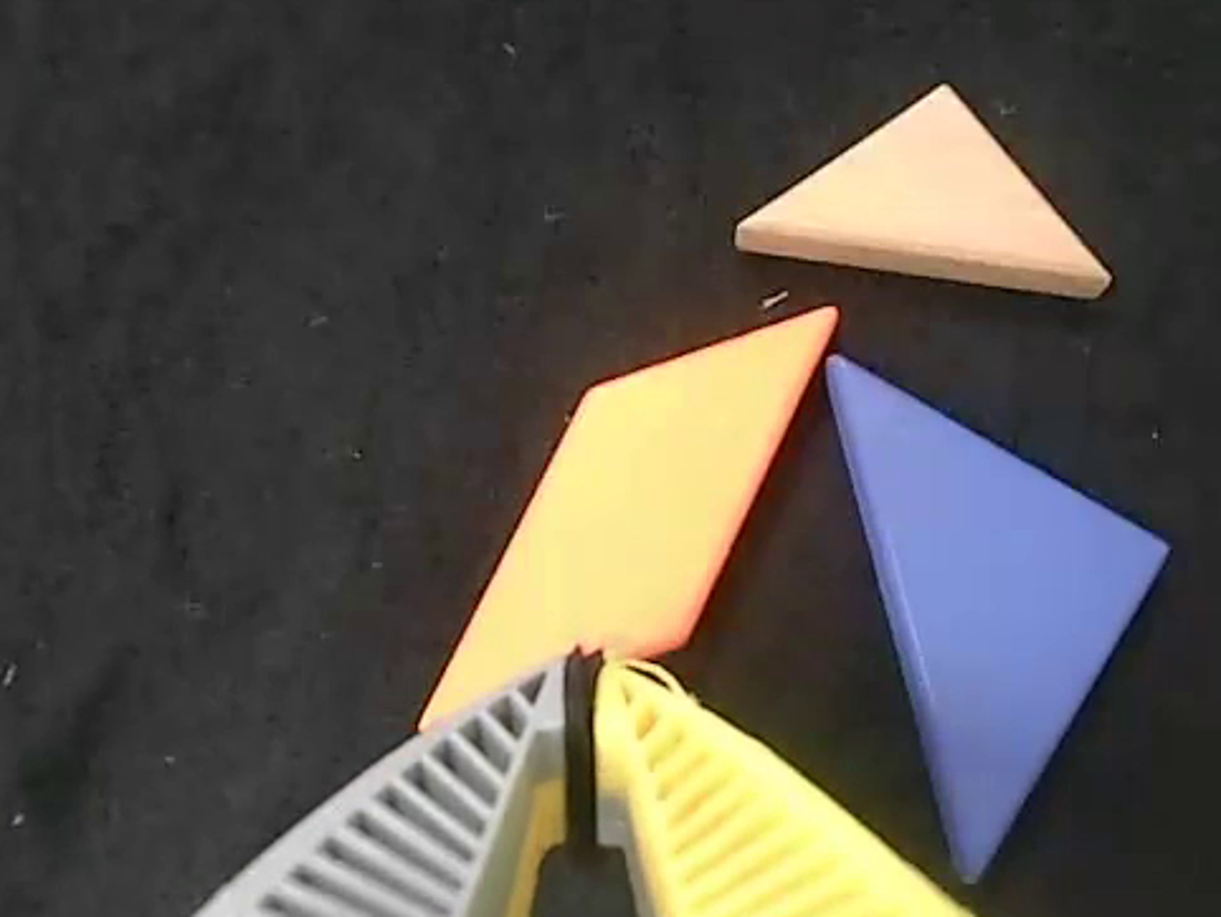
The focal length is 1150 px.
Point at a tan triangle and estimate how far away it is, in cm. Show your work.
Pixel: (928, 198)
Endpoints: (919, 275), (945, 87)
Span in the image = sqrt((945 - 919)^2 + (275 - 87)^2) = 190 px
True span: about 2.5 cm
Distance = focal length * true span / span in the image = 1150 * 2.5 / 190 = 15.1 cm
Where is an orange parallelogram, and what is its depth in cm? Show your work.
Pixel: (624, 535)
Endpoints: (545, 475), (719, 563)
Span in the image = sqrt((719 - 545)^2 + (563 - 475)^2) = 195 px
True span: about 2.4 cm
Distance = focal length * true span / span in the image = 1150 * 2.4 / 195 = 14.2 cm
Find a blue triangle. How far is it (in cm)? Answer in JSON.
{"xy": [1012, 581], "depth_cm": 13.9}
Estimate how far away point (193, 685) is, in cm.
15.4
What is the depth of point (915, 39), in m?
0.163
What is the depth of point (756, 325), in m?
0.157
